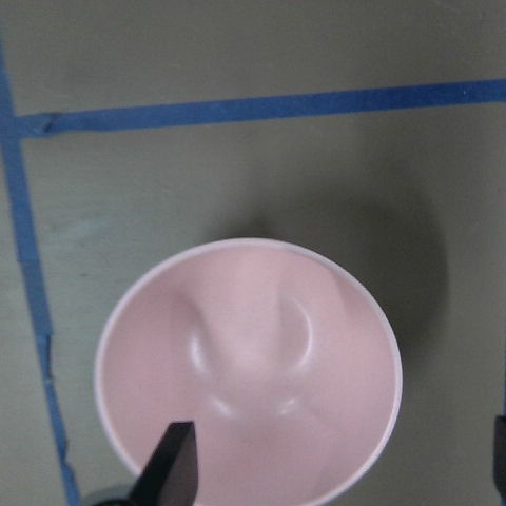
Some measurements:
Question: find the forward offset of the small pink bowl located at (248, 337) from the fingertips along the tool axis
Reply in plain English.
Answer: I'd say 75 mm.

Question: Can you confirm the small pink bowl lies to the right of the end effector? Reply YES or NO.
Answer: NO

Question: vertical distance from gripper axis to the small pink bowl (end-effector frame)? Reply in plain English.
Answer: A correction of 10 mm up.

